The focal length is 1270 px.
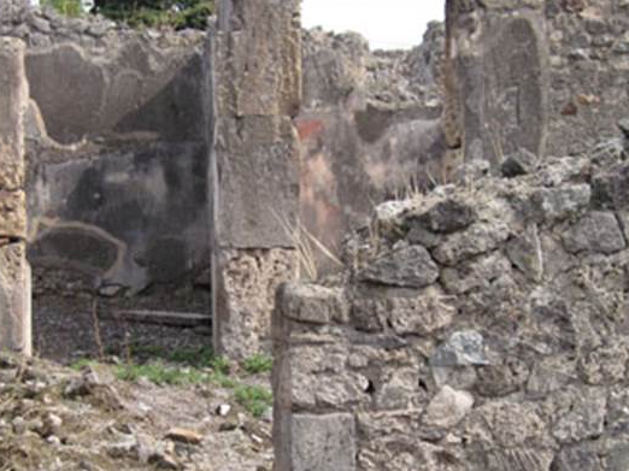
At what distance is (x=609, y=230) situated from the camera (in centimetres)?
391

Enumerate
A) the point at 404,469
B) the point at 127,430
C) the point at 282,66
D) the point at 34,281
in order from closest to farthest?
the point at 404,469 < the point at 127,430 < the point at 282,66 < the point at 34,281

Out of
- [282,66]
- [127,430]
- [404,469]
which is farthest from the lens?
[282,66]

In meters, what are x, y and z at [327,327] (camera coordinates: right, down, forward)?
(0.04, 0.27, 3.82)

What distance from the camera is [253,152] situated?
925 cm

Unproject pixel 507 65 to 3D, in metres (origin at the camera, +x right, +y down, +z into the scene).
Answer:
(1.44, -1.27, 9.66)

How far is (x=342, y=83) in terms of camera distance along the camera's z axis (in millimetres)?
12698

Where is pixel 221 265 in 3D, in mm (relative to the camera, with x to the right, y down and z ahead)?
(-687, 222, 9324)

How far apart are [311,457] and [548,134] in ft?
21.2

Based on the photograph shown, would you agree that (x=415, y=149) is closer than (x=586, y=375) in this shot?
No

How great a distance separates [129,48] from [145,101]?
523mm

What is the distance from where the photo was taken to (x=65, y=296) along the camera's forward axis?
11.6 metres

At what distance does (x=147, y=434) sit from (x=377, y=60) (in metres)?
9.24

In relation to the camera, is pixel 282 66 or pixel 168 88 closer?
pixel 282 66

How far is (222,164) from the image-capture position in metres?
9.24

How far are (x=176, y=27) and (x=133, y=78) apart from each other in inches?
203

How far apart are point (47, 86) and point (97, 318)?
2.31 m

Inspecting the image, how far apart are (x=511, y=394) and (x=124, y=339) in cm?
658

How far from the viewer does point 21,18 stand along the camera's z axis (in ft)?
40.3

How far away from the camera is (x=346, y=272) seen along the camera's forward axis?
3891 mm

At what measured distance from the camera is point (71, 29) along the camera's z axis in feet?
40.5

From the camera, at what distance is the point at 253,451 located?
6.78m

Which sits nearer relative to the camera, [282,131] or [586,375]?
[586,375]
